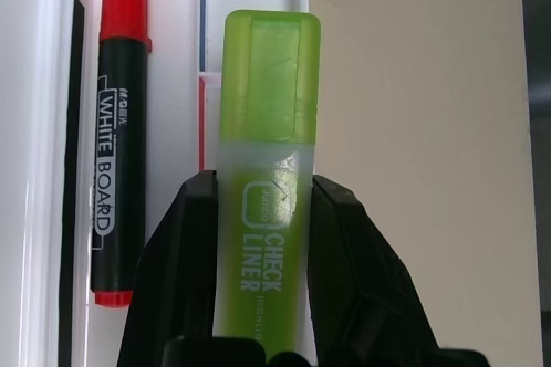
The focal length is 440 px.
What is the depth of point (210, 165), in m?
0.157
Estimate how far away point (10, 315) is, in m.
0.140
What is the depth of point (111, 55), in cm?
15.6
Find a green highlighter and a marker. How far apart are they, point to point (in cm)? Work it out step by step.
Green highlighter: pixel (270, 49), depth ~ 10.7 cm
Marker: pixel (125, 43), depth ~ 15.7 cm
Offset in the image plane ~ 5.0 cm
Depth offset = 15.7 - 10.7 = 5.0 cm
Distance = sqrt(offset in the image plane**2 + depth offset**2) = sqrt(5.0**2 + 5.0**2) = 7.1 cm
